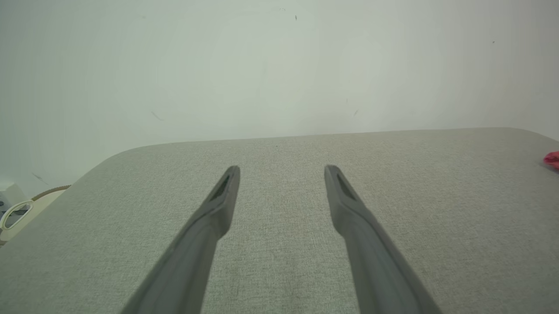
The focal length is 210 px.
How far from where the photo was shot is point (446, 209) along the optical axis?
0.800 feet

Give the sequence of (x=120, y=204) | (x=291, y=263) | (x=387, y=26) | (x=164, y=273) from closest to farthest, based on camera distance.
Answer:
(x=164, y=273) → (x=291, y=263) → (x=120, y=204) → (x=387, y=26)

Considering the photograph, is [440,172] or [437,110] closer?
[440,172]

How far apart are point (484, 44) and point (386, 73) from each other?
28.4 centimetres

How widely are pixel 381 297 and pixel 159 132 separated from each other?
651 millimetres

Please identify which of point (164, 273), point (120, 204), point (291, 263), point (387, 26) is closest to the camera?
point (164, 273)

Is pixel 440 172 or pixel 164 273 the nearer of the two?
pixel 164 273

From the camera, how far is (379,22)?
1.682 ft

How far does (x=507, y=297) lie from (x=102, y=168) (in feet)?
1.857

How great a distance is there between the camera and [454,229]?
0.221 m

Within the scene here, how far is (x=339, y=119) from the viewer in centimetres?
61.8

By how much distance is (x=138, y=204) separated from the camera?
28.0 centimetres

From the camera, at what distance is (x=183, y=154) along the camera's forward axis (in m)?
0.401

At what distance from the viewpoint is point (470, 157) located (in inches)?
13.61

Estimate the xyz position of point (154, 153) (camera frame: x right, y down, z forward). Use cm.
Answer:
(-24.0, 0.5, 41.3)

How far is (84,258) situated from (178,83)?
0.438m

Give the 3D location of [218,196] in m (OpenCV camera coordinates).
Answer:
(-0.024, 0.019, 0.088)

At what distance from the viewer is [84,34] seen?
1.558 ft

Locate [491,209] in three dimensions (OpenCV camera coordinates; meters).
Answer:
(0.252, 0.069, 0.241)

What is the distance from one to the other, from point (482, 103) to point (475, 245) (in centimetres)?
65.0

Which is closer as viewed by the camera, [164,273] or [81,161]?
[164,273]

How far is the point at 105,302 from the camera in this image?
174 mm

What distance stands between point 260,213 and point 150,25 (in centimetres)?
50.9
